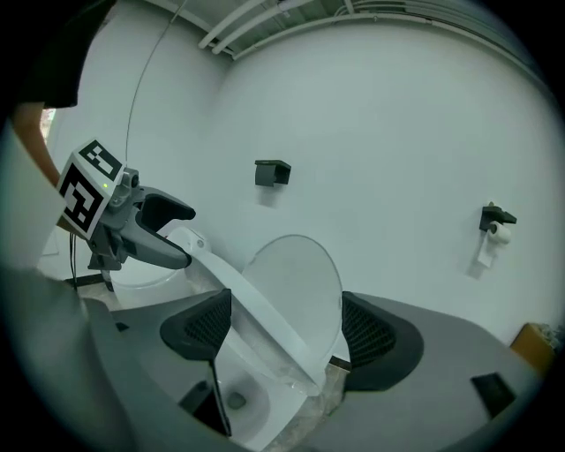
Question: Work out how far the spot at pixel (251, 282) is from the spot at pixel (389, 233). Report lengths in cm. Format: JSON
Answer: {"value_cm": 57.4}

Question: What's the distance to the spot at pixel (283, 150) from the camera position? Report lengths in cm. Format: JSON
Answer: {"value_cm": 70.1}

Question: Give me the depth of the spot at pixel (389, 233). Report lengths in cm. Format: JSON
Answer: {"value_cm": 47.1}

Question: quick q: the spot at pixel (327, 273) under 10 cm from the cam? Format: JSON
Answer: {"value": false}

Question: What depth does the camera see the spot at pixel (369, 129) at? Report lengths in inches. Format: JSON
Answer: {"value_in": 18.4}

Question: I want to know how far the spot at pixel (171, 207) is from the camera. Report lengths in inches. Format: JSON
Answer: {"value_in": 7.5}

